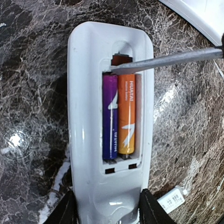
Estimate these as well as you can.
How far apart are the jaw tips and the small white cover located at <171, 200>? About 0.060m
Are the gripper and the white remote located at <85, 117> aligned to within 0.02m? No
